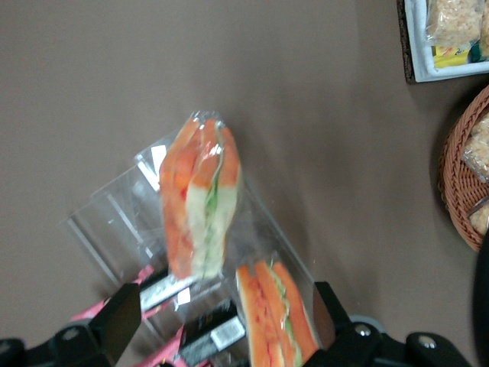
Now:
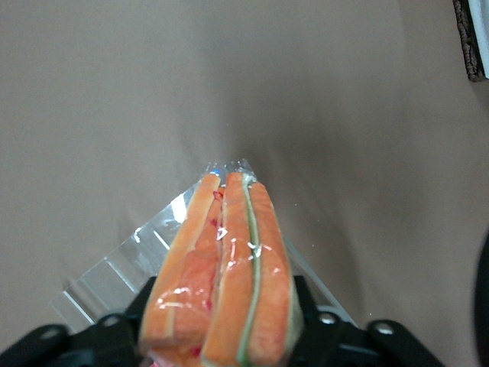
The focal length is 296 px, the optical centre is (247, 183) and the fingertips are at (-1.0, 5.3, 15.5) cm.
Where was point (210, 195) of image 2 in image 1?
[193, 130]
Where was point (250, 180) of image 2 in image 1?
[221, 124]
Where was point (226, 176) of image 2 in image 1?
[204, 120]
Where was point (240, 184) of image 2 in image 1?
[213, 126]
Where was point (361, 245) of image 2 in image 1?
[312, 205]
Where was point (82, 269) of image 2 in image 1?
[85, 201]
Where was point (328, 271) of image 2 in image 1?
[285, 222]
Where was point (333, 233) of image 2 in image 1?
[290, 193]
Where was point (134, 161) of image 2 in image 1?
[135, 118]
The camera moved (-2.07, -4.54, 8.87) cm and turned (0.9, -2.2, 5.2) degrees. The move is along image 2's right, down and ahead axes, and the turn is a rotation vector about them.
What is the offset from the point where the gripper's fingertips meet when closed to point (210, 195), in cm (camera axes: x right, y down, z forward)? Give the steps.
In image 1: (193, 130)
Lens distortion: small
With the camera's turn undone = (193, 130) rotated by (-0.9, 2.2, -5.2) degrees = (200, 140)
Parallax in y = 140 − 195 = -55 px
Pixels from centre = 140 − 183 = -43 px
Depth = (focal length × move down − pixels from centre × move ahead) ÷ parallax = (296 × (-4.54) − (-43) × 8.87) ÷ (-55) = (-1343.84 − (-381.41)) ÷ (-55) = -962.43 ÷ (-55) = 17.5 cm
Right of the camera = (x − centre x) × depth ÷ focal length = (210 − 247) × 17.5 ÷ 296 = -2.2 cm
Down from the camera = (y − centre y) × depth ÷ focal length = (195 − 183) × 17.5 ÷ 296 = 0.7 cm
Offset = (right, down, depth) − fingertips = (-2.2, 0.7, 17.5) − (-1.0, 5.3, 15.5) = (-1.2, -4.6, 2.0) cm
Between the fingers? no
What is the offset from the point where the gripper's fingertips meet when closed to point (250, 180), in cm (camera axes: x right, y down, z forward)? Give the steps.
In image 1: (221, 124)
Lens distortion: small
With the camera's turn undone = (221, 124) rotated by (-0.9, 2.2, -5.2) degrees = (227, 131)
Parallax in y = 131 − 180 = -49 px
Pixels from centre = 131 − 183 = -52 px
Depth = (focal length × move down − pixels from centre × move ahead) ÷ parallax = (296 × (-4.54) − (-52) × 8.87) ÷ (-49) = (-1343.84 − (-461.24)) ÷ (-49) = -882.6 ÷ (-49) = 18.0 cm
Right of the camera = (x − centre x) × depth ÷ focal length = (250 − 247) × 18.0 ÷ 296 = 0.2 cm
Down from the camera = (y − centre y) × depth ÷ focal length = (180 − 183) × 18.0 ÷ 296 = -0.2 cm
Offset = (right, down, depth) − fingertips = (0.2, -0.2, 18.0) − (-1.0, 5.3, 15.5) = (1.2, -5.5, 2.5) cm
Between the fingers? no
